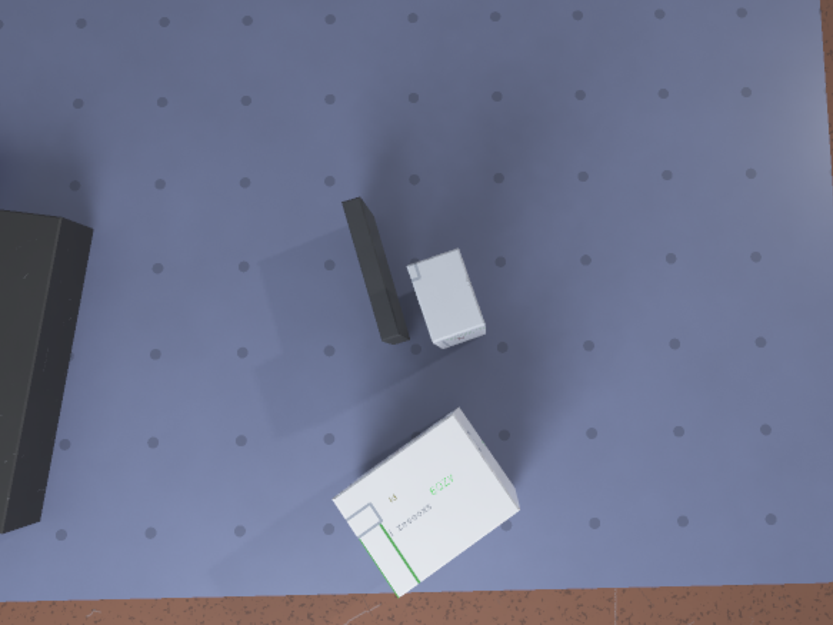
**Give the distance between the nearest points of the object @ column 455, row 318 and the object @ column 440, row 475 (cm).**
3.0

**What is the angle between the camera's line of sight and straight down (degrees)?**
7

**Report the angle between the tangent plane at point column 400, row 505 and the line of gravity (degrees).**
90

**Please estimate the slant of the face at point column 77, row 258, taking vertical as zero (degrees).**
0

